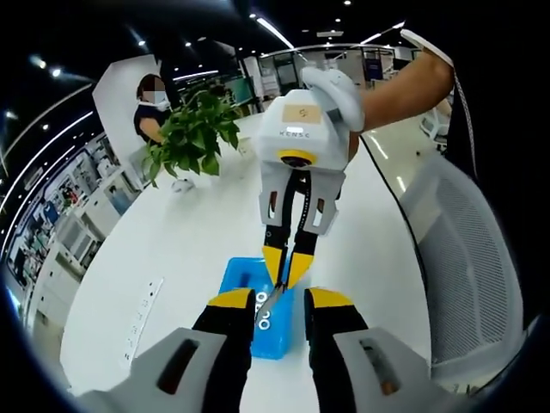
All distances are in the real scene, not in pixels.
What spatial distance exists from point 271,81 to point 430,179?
21.262 feet

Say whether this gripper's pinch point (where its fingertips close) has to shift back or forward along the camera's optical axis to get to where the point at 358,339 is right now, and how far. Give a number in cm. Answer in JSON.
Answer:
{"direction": "back", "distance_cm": 6.3}

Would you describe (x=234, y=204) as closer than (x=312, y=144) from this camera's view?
No

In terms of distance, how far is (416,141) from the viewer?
2.070 meters

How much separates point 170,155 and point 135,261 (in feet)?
1.209

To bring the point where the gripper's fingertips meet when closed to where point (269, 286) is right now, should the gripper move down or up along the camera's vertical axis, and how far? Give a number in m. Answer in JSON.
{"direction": "down", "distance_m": 0.090}

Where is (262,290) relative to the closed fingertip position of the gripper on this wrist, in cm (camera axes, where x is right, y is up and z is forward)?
(-3.4, -9.6, 19.5)

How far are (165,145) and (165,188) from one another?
14.47 inches

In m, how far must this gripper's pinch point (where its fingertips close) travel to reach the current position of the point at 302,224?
0.076

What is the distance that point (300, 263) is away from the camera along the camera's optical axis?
174 mm

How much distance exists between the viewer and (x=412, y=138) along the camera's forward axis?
84.83 inches

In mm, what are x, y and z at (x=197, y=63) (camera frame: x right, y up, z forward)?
(-2126, 3729, 3255)

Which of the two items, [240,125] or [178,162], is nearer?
[178,162]

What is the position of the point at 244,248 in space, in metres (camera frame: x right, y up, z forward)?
(-0.079, -0.094, 0.403)

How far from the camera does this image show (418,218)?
0.338 m

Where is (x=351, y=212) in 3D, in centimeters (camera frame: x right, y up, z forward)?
(17.3, -1.4, 40.7)

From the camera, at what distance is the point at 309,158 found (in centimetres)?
11.9

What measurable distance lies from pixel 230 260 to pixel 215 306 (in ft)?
0.802

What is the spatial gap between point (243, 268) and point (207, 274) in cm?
10.0

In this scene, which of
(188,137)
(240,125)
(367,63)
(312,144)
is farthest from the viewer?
(367,63)

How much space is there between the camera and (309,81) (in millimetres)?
108

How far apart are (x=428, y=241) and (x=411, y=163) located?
78.83 inches

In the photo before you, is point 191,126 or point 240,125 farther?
point 240,125

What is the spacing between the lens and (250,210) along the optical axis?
49.9 centimetres

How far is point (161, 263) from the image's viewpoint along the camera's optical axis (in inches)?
16.15

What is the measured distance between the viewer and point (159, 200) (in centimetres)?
69.7

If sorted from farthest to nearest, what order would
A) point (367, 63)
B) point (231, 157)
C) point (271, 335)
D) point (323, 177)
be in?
point (367, 63)
point (231, 157)
point (271, 335)
point (323, 177)
